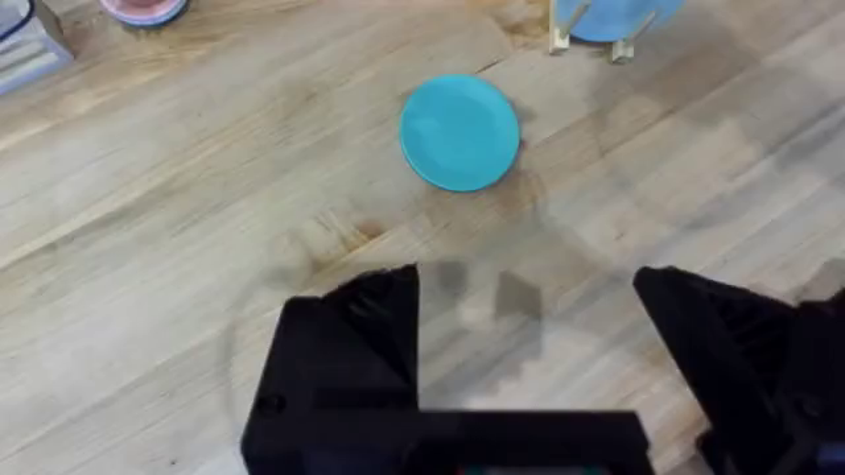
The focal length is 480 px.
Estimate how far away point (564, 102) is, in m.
0.48
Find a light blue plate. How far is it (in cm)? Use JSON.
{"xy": [458, 127], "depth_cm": 46.0}
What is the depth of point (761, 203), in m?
0.49
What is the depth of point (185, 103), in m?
0.44
